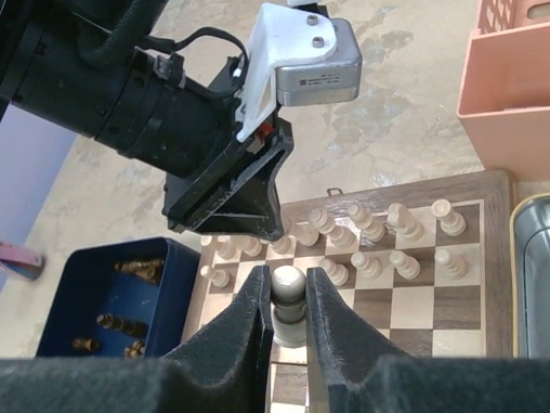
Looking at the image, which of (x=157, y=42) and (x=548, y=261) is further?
(x=548, y=261)

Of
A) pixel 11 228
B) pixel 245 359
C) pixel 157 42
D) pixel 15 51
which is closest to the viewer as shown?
pixel 245 359

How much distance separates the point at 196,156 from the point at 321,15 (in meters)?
0.101

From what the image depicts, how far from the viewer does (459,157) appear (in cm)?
37.9

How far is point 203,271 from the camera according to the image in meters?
0.423

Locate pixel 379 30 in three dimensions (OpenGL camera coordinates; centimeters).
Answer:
(11.1, 18.5, -49.9)

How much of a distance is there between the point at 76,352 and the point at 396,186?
41.3 centimetres

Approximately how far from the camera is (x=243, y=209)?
32.1 centimetres

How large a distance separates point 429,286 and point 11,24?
0.282m

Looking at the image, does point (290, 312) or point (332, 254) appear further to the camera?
point (332, 254)

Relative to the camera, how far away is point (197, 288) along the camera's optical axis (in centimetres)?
45.5

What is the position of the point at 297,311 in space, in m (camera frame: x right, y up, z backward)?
(0.006, -0.029, -0.127)

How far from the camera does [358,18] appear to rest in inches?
20.76

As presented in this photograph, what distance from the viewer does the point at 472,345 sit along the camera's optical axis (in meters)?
0.287

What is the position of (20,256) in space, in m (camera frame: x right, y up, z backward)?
(-0.364, -0.072, -0.680)

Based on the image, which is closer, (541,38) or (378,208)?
(541,38)

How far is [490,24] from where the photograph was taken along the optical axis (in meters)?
0.339

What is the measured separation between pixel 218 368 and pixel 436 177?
0.345 meters

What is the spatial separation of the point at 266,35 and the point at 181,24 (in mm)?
608

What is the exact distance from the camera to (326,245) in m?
0.389

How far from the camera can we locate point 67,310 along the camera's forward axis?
544mm

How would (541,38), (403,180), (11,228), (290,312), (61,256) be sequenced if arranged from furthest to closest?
1. (11,228)
2. (61,256)
3. (403,180)
4. (541,38)
5. (290,312)

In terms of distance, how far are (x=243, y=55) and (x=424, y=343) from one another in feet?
0.704
